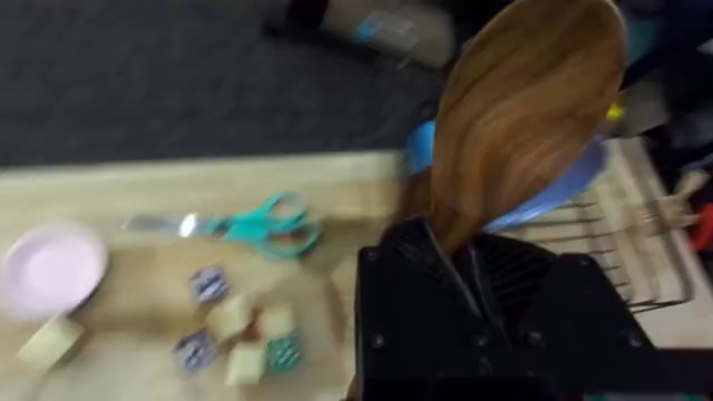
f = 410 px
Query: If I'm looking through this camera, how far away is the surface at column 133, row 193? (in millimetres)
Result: about 444 mm
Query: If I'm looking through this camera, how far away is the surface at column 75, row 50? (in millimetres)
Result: about 1443 mm
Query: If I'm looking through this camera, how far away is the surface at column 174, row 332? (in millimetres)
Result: about 406 mm
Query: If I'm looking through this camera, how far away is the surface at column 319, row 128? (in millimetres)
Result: about 1703 mm
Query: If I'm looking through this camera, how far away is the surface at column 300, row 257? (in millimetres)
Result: about 485 mm
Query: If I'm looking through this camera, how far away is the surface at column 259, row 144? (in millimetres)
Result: about 1568 mm
